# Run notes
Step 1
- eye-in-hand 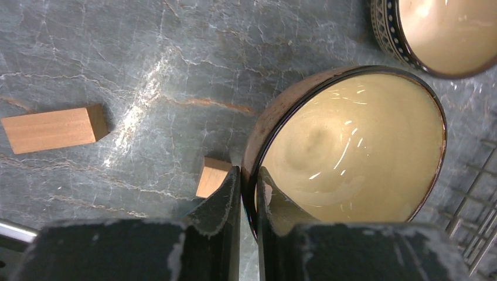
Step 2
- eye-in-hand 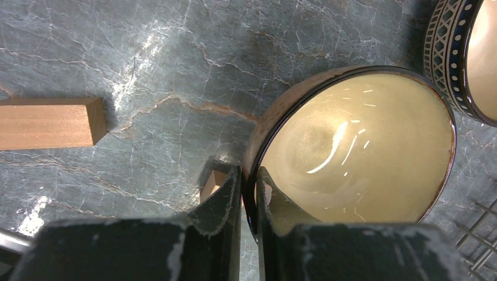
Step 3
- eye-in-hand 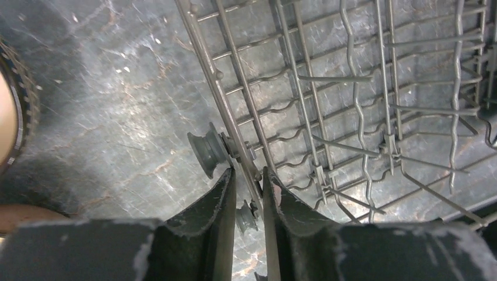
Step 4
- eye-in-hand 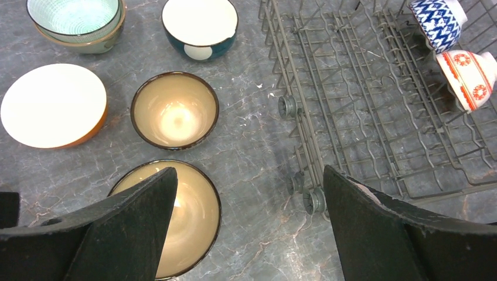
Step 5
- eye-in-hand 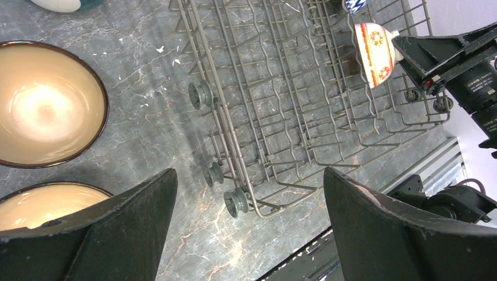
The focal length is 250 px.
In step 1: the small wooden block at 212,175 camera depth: 7.6 inches.
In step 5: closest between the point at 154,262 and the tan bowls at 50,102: The point at 154,262.
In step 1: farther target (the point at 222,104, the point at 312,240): The point at 222,104.
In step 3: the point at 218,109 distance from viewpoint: 8.5 inches.
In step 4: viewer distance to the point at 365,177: 15.5 inches.
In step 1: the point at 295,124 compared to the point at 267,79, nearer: The point at 295,124.
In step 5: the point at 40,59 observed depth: 9.2 inches.
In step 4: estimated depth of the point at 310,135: 12.0 inches.
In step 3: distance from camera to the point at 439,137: 11.5 inches.
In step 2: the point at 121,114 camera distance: 6.4 inches.
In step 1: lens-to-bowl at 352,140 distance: 7.5 inches.
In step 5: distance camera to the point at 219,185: 13.9 inches.
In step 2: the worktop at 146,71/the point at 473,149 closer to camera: The worktop at 146,71.
